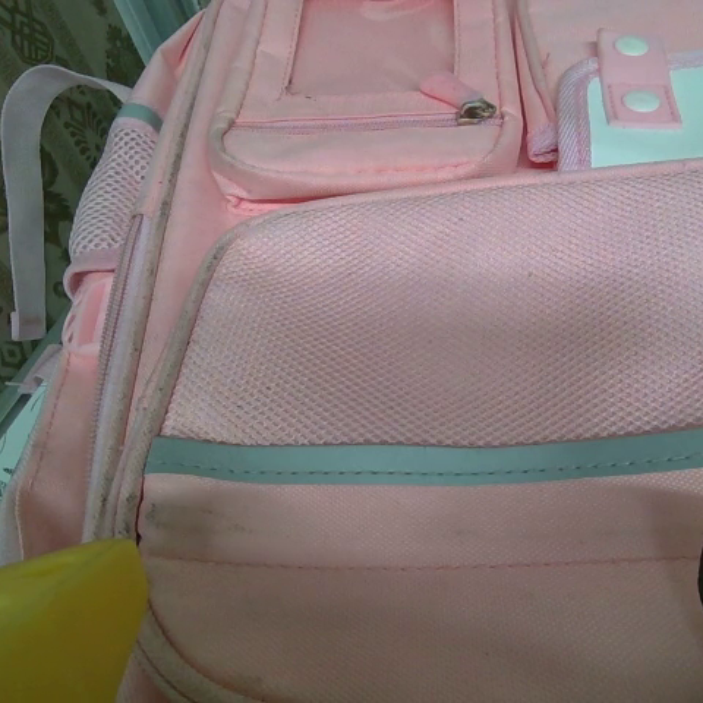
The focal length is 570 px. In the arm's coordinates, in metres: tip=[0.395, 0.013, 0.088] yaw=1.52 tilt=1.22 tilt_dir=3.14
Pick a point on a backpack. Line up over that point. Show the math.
Backpack: pixel (497, 293)
Spot straight below the gripper: (452, 646)
Gap right in the image ≈ 0.019 m
Gap up in the image ≈ 0.083 m
Image right, in the arm's axes = (cos(yaw), sin(yaw)) = (cos(1.52), sin(1.52)) = (0.051, 0.999)
Image up, in the arm's axes = (-sin(yaw), cos(yaw)) = (-0.999, 0.051)
Move = gap right · image right + gap up · image up = 0.019 · (0.051, 0.999) + 0.083 · (-0.999, 0.051) = (-0.082, 0.023) m
Target = tip + move = (0.395, 0.013) + (-0.082, 0.023) = (0.313, 0.036) m
Distance to move = √((-0.082)² + 0.023²) = 0.085 m
Lined up before the move (within 0.02 m)? 0.085 ≥ 0.02, so no
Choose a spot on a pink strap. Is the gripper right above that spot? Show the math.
Pink strap: pixel (30, 207)
Spot straight below the gripper: (452, 646)
Gap right in the image ≈ -0.234 m
Gap up in the image ≈ 0.244 m
Image right, in the arm's axes = (cos(yaw), sin(yaw)) = (cos(1.52), sin(1.52)) = (0.051, 0.999)
Image up, in the arm's axes = (-sin(yaw), cos(yaw)) = (-0.999, 0.051)
Move = gap right · image right + gap up · image up = -0.234 · (0.051, 0.999) + 0.244 · (-0.999, 0.051) = (-0.256, -0.221) m
Target = tip + move = (0.395, 0.013) + (-0.256, -0.221) = (0.139, -0.208) m
Distance to move = √((-0.256)² + (-0.221)²) = 0.338 m
Lined up (within 0.02 m)? 0.338 ≥ 0.02, so no
